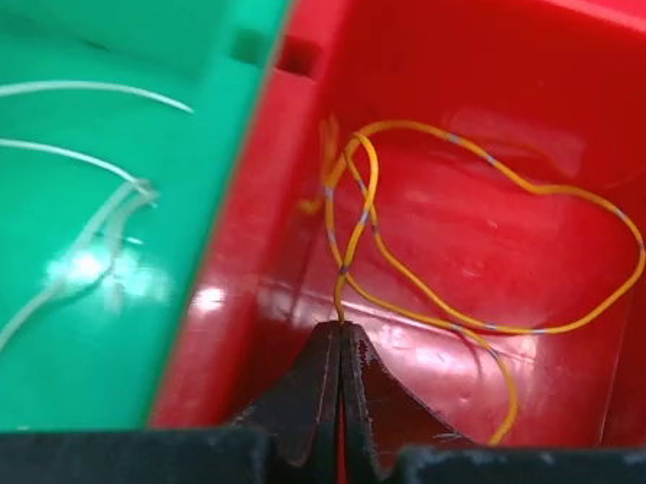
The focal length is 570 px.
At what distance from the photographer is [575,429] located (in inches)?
6.33

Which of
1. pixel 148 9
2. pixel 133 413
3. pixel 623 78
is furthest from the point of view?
pixel 148 9

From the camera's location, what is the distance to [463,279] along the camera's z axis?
0.557 feet

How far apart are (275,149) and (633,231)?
0.128 metres

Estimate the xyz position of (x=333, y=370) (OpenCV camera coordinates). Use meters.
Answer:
(0.002, 0.024, 0.106)

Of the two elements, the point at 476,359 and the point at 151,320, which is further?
the point at 476,359

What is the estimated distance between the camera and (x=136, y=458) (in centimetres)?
3.3

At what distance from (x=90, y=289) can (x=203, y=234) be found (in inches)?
3.44

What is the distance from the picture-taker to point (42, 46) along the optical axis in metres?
0.178

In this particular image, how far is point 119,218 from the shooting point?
171 mm

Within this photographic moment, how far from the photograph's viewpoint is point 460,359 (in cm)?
16.5

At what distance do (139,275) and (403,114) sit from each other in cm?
9.0

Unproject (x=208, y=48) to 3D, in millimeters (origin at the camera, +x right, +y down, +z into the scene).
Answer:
(-30, -51, 154)

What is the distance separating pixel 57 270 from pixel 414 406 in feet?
0.405

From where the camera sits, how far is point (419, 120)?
0.518 ft

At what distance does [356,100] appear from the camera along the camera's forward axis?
148mm

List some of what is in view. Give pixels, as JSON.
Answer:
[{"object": "thin yellow-orange cable", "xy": [510, 330]}, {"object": "white cable", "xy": [18, 143]}]
